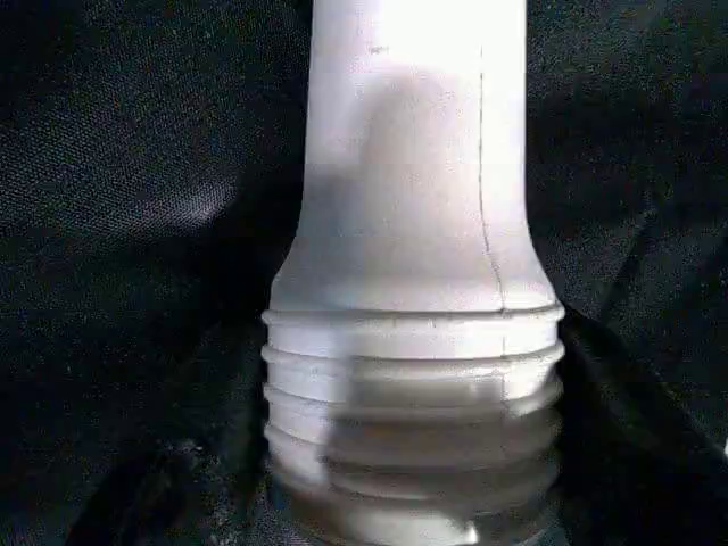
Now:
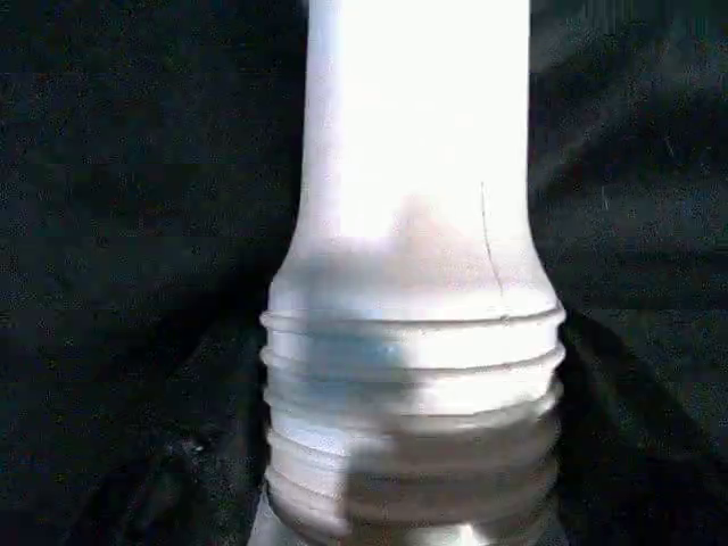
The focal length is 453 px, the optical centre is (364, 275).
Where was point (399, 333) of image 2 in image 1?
moved
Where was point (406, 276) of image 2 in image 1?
moved
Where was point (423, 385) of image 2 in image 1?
moved
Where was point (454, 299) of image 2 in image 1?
moved
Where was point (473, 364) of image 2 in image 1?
moved
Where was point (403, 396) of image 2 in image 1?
moved
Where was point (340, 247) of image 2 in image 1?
moved
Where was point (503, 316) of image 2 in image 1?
moved
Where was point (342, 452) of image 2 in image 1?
moved
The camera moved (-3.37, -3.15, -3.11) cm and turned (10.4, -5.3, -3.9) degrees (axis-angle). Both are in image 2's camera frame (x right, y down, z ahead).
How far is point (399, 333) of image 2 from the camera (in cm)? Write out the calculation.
In image 1: it moved, so can't triangulate
Depth by eye: about 6.5 cm
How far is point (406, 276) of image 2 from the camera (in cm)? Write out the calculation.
In image 1: it moved, so can't triangulate
Depth by eye: about 6.8 cm
